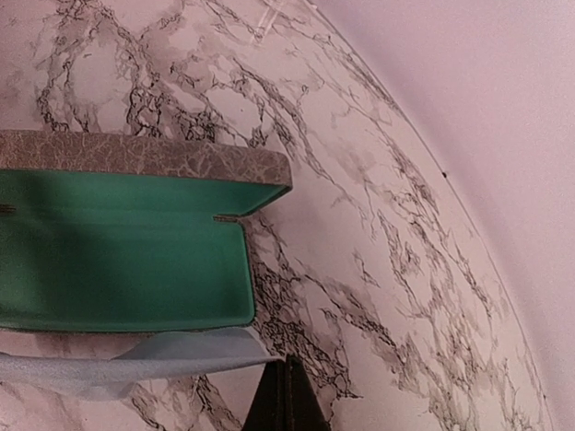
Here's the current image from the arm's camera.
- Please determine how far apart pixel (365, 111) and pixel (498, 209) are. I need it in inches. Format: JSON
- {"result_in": 8.9}
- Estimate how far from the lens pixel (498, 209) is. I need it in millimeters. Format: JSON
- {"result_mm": 367}
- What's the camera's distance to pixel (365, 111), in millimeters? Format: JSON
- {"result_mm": 352}
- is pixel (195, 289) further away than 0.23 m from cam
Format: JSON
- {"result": false}
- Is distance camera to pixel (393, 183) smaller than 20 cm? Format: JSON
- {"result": false}
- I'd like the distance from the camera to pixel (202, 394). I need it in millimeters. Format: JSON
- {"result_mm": 156}
